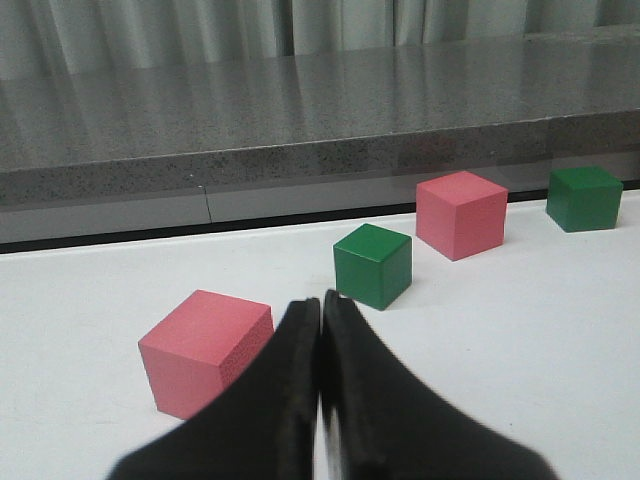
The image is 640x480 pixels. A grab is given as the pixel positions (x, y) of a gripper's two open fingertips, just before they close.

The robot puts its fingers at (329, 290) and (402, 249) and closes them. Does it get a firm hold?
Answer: Yes

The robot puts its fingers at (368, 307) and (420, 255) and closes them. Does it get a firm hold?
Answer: Yes

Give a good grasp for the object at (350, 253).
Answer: [[323, 274], [419, 279]]

